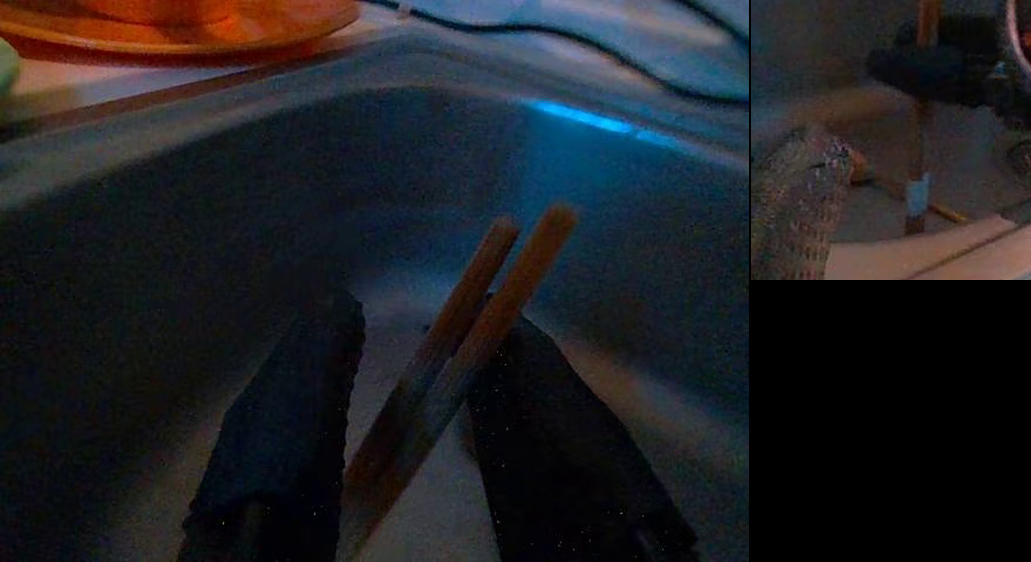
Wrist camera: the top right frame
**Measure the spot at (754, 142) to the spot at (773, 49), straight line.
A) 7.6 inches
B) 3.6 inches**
B

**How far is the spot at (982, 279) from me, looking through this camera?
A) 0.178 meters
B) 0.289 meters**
A

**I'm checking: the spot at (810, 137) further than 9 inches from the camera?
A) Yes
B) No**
B

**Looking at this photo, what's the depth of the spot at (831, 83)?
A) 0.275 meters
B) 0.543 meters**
B

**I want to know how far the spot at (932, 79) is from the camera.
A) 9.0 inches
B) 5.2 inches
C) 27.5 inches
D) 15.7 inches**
A

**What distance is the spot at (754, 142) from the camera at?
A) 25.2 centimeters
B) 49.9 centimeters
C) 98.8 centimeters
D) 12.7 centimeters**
B

